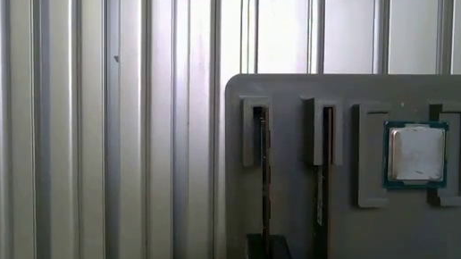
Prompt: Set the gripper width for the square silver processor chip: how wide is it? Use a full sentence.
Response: The square silver processor chip has a width of 1.2 inches.

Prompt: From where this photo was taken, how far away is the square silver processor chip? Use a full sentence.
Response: The scene depth at the square silver processor chip is 7.5 inches.

